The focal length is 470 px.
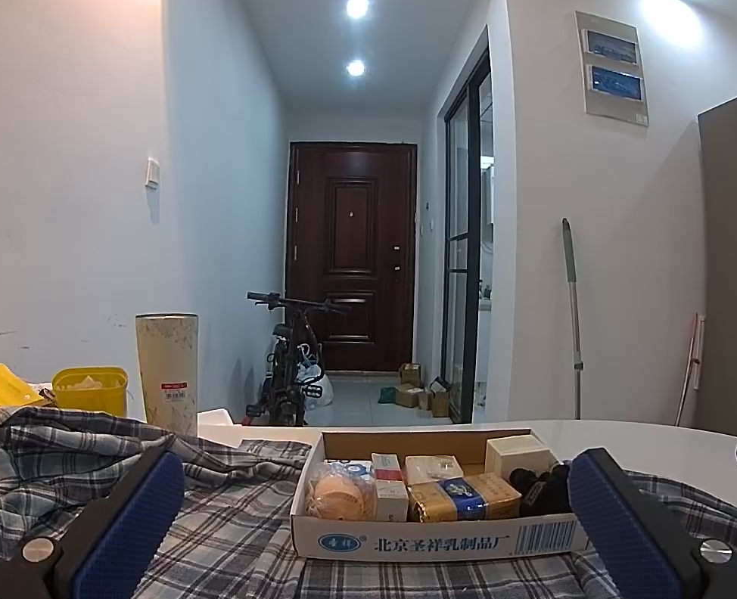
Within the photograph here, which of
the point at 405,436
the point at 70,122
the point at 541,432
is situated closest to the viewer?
the point at 405,436

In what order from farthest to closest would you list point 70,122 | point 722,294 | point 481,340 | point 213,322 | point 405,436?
point 481,340 → point 213,322 → point 722,294 → point 70,122 → point 405,436

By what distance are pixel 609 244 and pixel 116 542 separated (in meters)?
1.886

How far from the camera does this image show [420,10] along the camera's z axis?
2.236 m

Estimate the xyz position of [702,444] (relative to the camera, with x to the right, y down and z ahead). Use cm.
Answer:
(48.8, 20.8, 52.7)

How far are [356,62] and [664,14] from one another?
2104mm

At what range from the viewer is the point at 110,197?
1114mm

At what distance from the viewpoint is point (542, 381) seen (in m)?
1.658

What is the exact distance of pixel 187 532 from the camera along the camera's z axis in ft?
1.106

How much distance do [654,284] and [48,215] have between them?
2.060 m

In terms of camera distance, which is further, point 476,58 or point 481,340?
point 481,340

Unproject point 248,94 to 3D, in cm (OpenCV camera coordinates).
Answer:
(-72.3, -124.0, 254.9)

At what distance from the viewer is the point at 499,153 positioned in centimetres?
185.1

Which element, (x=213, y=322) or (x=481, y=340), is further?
(x=481, y=340)

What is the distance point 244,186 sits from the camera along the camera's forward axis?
2660 millimetres

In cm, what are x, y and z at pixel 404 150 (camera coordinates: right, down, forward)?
(34.1, -143.0, 431.2)

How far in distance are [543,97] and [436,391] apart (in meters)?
2.151

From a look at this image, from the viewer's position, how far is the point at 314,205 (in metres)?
4.313

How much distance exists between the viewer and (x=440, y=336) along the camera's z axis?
3435 mm

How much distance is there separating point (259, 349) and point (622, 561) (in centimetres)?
329.0

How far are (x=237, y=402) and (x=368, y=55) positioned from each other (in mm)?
2437

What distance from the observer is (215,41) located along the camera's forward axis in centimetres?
180.6

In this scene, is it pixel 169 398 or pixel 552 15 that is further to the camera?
pixel 552 15
